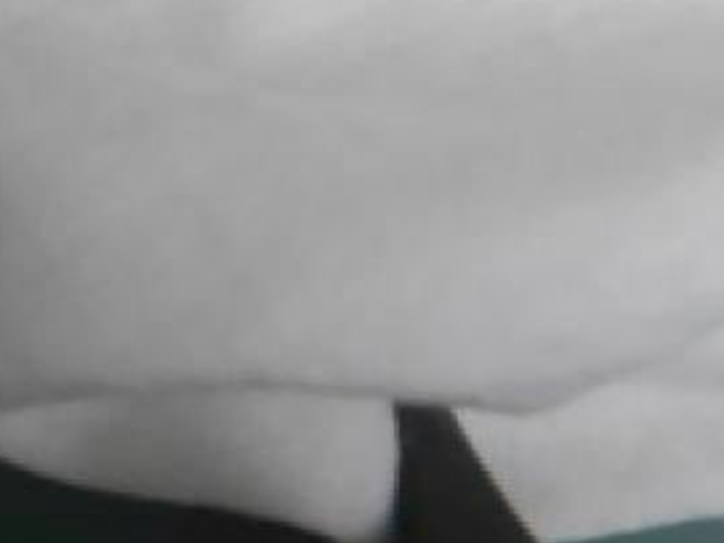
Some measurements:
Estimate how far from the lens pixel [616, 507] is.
0.124 meters
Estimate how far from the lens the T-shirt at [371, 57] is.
0.111 meters
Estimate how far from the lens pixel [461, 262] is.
0.107 meters
